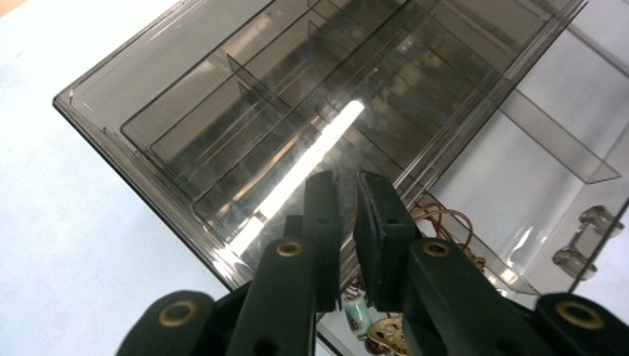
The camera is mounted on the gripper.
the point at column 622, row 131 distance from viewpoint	25.2 cm
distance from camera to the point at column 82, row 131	12.7 cm
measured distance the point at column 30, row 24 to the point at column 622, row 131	47.2 cm
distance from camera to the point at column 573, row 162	24.3 cm
